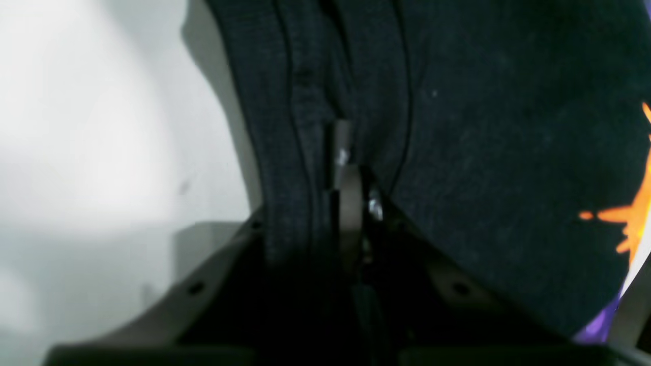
Query: depth of point (82, 60)
[centimetres]
Result: ~10.3 centimetres
Query: For this image, is point (144, 89) less than 20 centimetres away from the camera?
Result: yes
Query: How much distance separates the camera from point (36, 229)? [centimetres]
Result: ~10.8 centimetres
